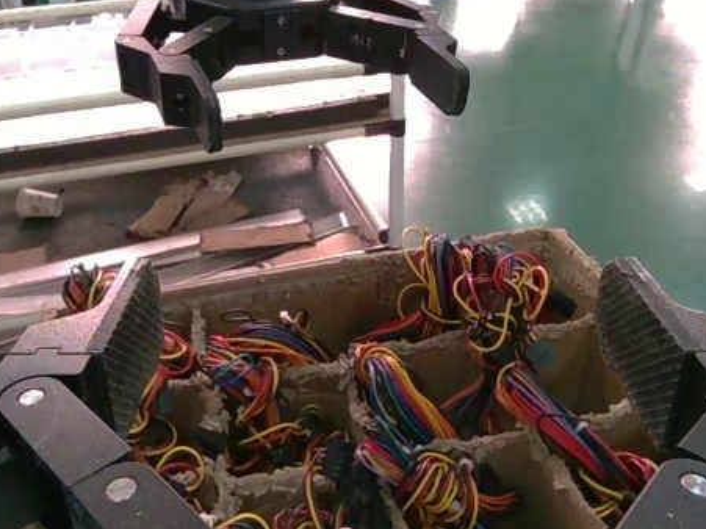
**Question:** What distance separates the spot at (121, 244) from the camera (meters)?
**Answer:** 1.488 meters

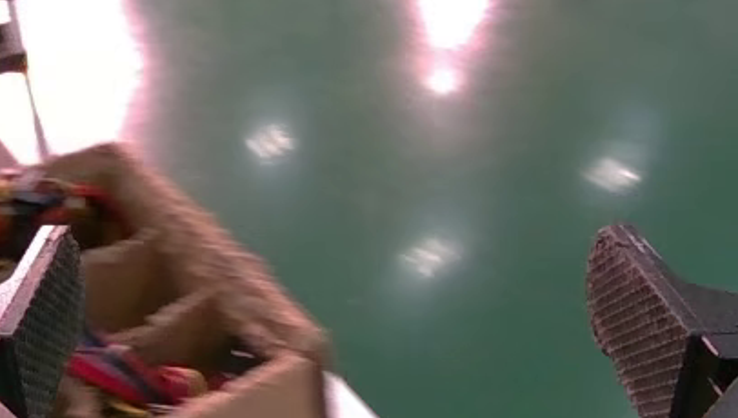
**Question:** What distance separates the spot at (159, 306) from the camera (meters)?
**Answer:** 0.519 meters

